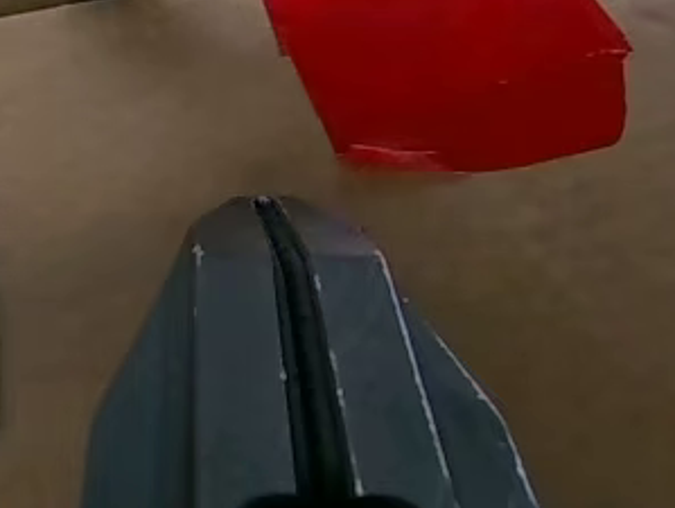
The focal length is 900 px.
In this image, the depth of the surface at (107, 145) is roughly 11.5 cm.
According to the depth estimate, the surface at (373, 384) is 6.7 cm from the camera.
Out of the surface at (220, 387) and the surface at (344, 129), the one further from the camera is the surface at (344, 129).
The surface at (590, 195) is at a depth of 11.4 cm.
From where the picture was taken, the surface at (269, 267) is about 7.6 cm away.
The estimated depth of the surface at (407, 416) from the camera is 6.5 cm.
